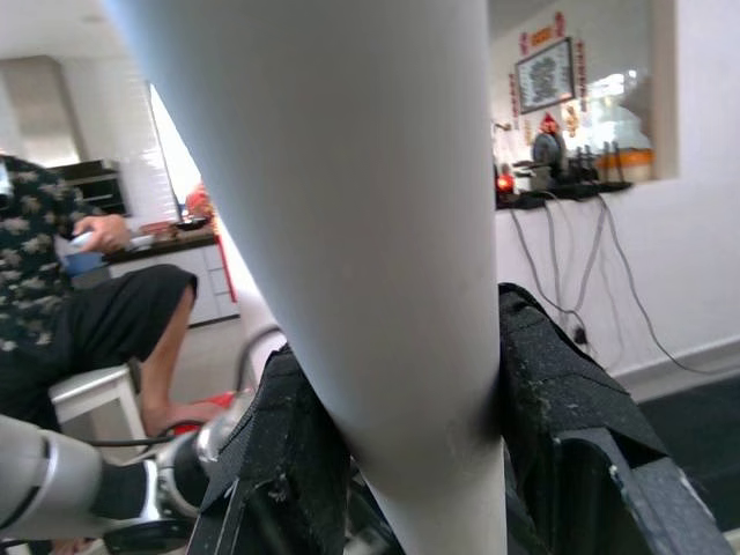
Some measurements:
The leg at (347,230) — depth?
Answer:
~2.0 inches
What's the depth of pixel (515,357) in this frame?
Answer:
~2.8 inches
